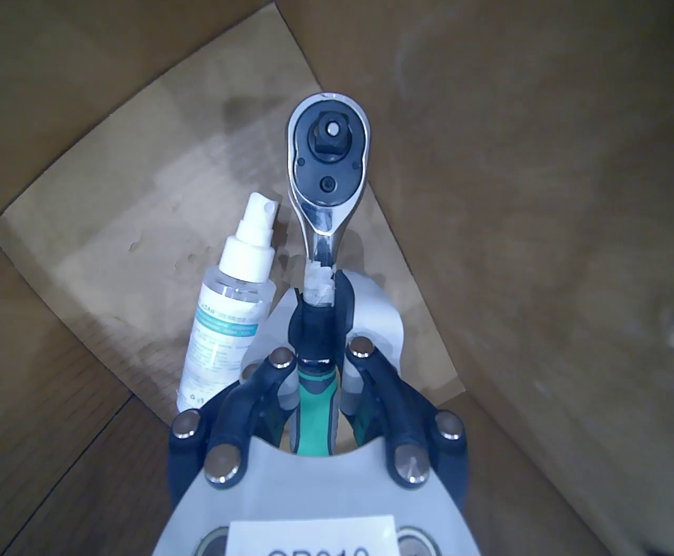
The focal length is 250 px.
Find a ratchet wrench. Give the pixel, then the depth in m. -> (x=327, y=157), 0.092 meters
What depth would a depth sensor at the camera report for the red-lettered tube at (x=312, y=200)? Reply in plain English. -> I can't spot any red-lettered tube.
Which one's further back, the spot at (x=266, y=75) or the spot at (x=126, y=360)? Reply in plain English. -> The spot at (x=126, y=360) is further.
